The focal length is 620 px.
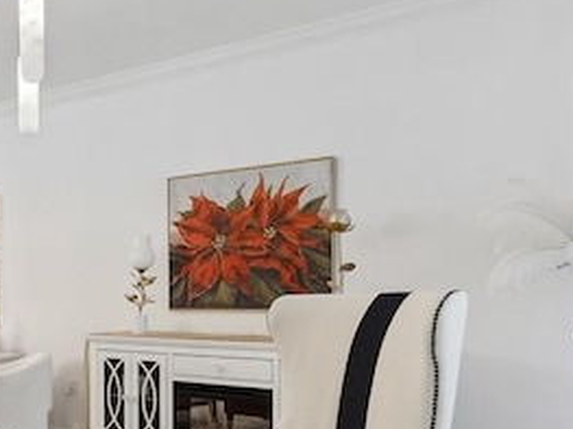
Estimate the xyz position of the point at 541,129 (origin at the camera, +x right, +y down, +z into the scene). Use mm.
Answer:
(1138, -361, 3391)

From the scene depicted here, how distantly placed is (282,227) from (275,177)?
0.99ft

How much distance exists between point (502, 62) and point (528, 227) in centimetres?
83

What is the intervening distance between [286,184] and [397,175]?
62cm

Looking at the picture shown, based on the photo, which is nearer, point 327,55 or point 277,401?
point 277,401

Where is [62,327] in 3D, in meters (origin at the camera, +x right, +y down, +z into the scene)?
(-1.65, 0.82, 4.32)

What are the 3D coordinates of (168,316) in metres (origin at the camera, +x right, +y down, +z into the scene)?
(-0.78, 0.67, 4.02)

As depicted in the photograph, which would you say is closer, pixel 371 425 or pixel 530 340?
pixel 371 425

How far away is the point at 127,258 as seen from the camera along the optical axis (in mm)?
4171

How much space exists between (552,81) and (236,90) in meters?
1.65

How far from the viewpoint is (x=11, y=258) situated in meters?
4.57

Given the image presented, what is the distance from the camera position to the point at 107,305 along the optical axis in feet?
13.7

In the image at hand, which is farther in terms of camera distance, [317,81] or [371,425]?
[317,81]

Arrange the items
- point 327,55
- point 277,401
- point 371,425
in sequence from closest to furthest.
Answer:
point 371,425
point 277,401
point 327,55

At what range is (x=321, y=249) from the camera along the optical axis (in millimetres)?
3684

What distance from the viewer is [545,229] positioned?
3.27m

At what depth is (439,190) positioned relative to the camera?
3.51 meters

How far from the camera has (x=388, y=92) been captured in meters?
3.68

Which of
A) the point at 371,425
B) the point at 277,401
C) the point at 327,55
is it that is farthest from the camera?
the point at 327,55

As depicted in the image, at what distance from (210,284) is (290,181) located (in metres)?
0.79

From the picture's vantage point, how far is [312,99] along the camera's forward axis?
384cm

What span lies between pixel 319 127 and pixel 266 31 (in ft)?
2.04

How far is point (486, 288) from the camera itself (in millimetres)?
3351
